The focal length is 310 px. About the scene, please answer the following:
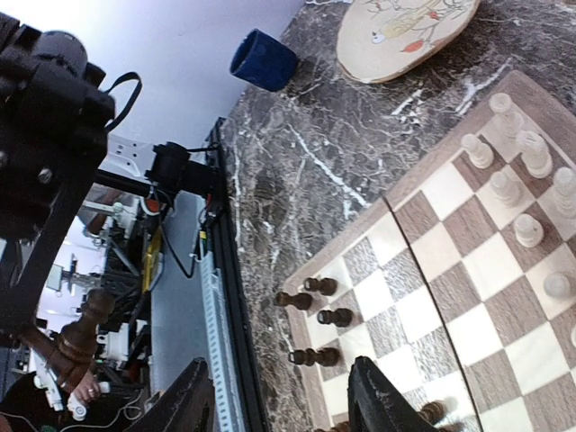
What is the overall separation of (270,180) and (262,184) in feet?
0.070

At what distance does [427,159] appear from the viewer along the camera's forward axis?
20.7cm

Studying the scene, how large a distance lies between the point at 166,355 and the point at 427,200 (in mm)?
650

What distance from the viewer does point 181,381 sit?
0.249 ft

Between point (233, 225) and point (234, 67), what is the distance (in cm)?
27.3

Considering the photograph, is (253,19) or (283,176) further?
(253,19)

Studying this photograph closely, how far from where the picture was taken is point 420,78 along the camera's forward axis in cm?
25.7

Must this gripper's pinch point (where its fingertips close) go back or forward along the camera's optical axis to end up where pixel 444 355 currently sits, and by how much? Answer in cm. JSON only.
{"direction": "forward", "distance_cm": 6.5}

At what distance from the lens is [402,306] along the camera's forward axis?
0.195m

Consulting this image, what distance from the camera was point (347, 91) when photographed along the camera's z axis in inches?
13.66

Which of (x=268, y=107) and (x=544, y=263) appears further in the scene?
(x=268, y=107)

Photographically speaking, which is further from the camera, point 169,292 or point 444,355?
point 169,292

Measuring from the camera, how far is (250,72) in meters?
0.457

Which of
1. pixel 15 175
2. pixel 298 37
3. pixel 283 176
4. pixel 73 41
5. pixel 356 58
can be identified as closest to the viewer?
pixel 15 175

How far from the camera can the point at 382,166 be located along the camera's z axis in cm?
27.6

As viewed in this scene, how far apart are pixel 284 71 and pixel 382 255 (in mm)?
368

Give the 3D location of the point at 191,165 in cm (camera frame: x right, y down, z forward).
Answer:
(-16.9, -9.9, 56.9)

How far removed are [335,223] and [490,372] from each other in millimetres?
207

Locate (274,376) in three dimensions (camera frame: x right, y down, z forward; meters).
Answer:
(-0.006, 0.183, 0.322)

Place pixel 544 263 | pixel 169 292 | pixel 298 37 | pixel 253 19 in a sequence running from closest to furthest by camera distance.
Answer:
pixel 544 263, pixel 298 37, pixel 253 19, pixel 169 292

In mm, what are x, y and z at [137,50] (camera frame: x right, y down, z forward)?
(-319, -371, 572)

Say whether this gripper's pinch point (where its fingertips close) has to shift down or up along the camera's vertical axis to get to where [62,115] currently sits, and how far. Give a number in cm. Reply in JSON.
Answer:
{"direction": "up", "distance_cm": 9.5}

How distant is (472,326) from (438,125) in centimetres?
16.5

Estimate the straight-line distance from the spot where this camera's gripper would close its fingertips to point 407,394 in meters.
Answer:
0.131

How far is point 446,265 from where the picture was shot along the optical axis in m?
0.176

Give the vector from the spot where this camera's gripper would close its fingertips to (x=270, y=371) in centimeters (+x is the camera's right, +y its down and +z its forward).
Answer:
(-1.1, 12.8, 23.6)

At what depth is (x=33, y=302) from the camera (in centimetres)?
8.6
